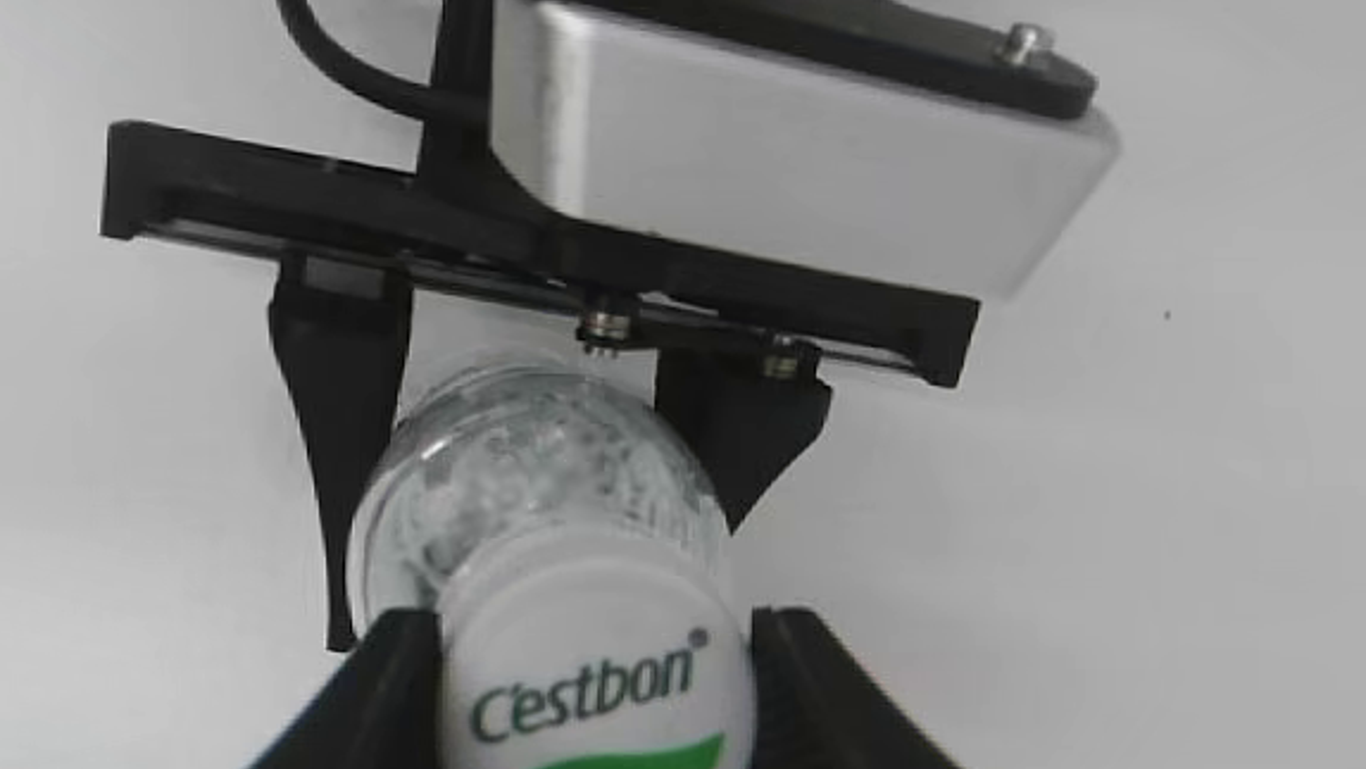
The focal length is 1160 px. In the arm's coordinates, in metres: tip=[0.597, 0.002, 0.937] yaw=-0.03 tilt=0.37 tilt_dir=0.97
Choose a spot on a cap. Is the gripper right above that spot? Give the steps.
Cap: pixel (598, 727)
Going straight down, the gripper lands at: (599, 702)
Gap right in the image ≈ -0.003 m
Gap up in the image ≈ 0.002 m
Image right, in the arm's axes = (cos(yaw), sin(yaw)) = (cos(-0.03), sin(-0.03)) = (1.000, -0.030)
Image up, in the arm's axes = (-sin(yaw), cos(yaw)) = (0.030, 1.000)
Move = gap right × image right + gap up × image up = -0.003 × (1.000, -0.030) + 0.002 × (0.030, 1.000) = (-0.003, 0.002) m
Target = tip + move = (0.597, 0.002) + (-0.003, 0.002) = (0.594, 0.004) m
Distance to move = √((-0.003)² + 0.002²) = 0.004 m
Lined up (within 0.02 m)? 0.004 < 0.02, so yes
